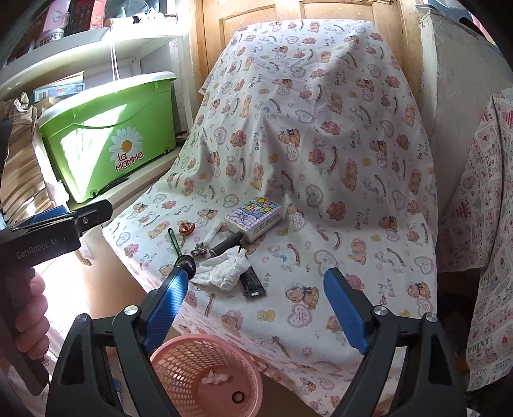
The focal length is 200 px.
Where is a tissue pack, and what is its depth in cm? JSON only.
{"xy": [252, 219], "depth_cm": 27.0}
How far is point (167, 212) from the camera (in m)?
0.35
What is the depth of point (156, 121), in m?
0.50
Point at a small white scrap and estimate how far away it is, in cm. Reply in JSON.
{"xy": [214, 378], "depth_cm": 41.1}
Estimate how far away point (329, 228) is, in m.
0.28
